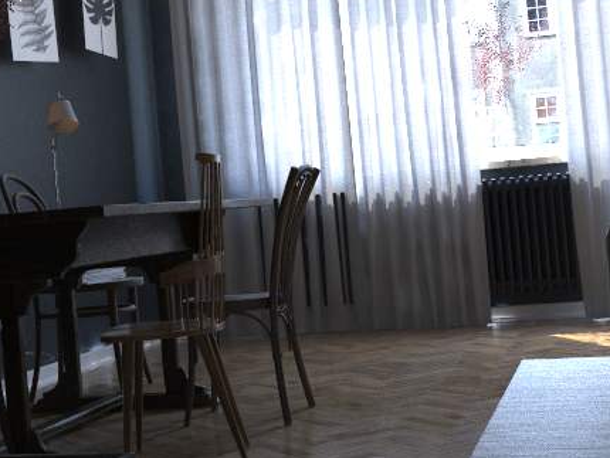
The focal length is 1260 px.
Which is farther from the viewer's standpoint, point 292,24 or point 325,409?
point 292,24

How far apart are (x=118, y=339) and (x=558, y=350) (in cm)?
252

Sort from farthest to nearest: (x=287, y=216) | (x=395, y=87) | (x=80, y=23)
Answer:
(x=395, y=87), (x=80, y=23), (x=287, y=216)

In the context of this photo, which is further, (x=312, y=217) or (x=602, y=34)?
(x=312, y=217)

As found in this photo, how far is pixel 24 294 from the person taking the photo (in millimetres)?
3322

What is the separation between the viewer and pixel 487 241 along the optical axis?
6.72 m

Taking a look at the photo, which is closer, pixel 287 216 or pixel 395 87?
pixel 287 216

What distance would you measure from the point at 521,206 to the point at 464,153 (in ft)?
1.44

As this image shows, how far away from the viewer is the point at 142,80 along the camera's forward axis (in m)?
6.96

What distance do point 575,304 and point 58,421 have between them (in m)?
3.42

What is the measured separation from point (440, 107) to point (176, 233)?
2.59 meters

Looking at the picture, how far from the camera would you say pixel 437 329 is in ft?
21.4

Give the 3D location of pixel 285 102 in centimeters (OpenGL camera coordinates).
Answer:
(-10, 68, -678)

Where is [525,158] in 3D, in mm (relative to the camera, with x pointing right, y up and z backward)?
(1172, 382, -6851)

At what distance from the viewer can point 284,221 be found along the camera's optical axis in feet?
13.2

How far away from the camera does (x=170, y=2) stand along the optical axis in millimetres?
6879

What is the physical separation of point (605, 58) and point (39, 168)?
283cm

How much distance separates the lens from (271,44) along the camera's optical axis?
6.76 metres

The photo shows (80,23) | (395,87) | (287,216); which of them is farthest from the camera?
(395,87)

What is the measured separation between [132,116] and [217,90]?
490 millimetres

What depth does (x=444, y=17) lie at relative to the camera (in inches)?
259

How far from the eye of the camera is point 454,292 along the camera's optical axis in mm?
6589

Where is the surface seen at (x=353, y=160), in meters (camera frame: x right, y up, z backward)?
(0.26, 0.36, -6.68)
